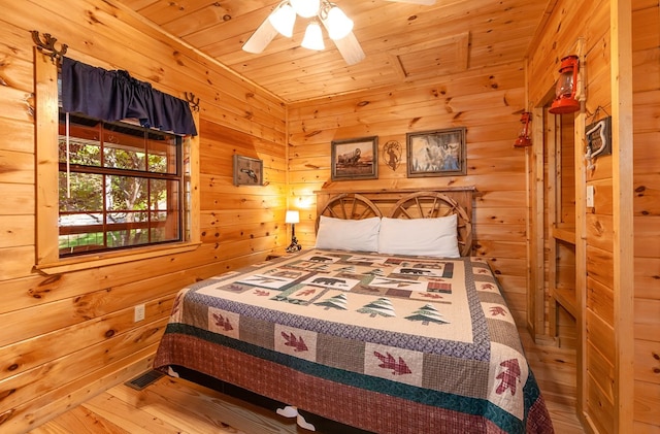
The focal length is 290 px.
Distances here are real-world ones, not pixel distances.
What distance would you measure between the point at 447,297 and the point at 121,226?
7.31 feet

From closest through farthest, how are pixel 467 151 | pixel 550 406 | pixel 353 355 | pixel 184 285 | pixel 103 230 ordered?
pixel 353 355 < pixel 550 406 < pixel 103 230 < pixel 184 285 < pixel 467 151

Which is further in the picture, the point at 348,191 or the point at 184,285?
the point at 348,191

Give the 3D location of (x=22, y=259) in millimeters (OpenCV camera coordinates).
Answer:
(-1613, 222, 1518)

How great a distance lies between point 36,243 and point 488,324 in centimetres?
229

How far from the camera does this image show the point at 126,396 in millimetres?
1795

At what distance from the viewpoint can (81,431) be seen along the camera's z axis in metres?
1.52

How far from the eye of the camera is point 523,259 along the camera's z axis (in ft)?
9.05

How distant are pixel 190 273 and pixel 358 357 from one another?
73.4 inches

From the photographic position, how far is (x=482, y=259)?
8.59 feet

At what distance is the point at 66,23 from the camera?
169 centimetres

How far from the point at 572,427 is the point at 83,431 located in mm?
2548

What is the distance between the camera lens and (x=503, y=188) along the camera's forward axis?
2.83 meters

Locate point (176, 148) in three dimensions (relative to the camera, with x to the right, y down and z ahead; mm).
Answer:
(-1321, -587, 2498)

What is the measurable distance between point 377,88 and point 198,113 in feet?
6.41

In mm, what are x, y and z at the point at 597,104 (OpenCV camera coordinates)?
(1283, -539, 1389)

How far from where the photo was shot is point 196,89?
254 centimetres

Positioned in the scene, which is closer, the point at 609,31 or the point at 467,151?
the point at 609,31

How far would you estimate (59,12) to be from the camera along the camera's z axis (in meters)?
1.66

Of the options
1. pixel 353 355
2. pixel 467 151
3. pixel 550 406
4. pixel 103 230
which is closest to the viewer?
pixel 353 355

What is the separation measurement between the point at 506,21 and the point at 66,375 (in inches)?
147

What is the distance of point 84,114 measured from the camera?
181 centimetres

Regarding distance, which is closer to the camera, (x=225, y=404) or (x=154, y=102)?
(x=225, y=404)
